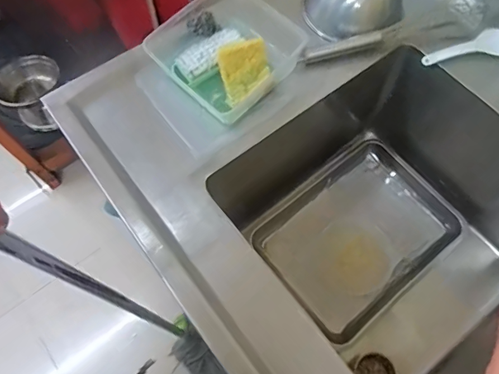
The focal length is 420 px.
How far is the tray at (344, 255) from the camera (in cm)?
88.7
